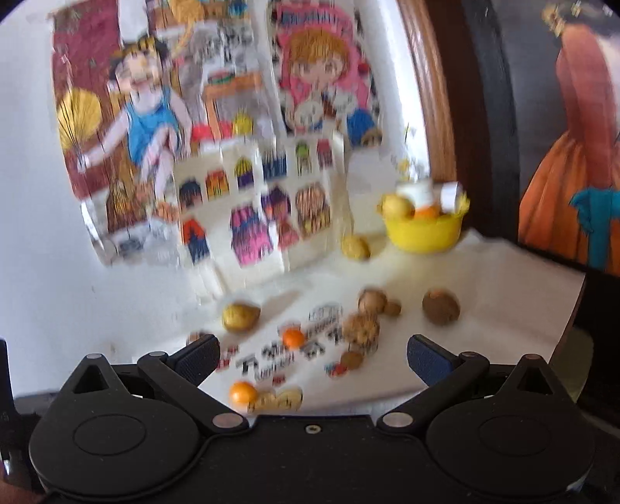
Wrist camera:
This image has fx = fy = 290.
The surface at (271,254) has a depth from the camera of 22.3 in.
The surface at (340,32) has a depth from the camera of 19.3 in.
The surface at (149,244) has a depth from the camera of 17.4 in.
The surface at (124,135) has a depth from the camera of 14.1 in.
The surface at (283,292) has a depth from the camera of 23.0 in.
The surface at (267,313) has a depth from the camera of 20.8 in.
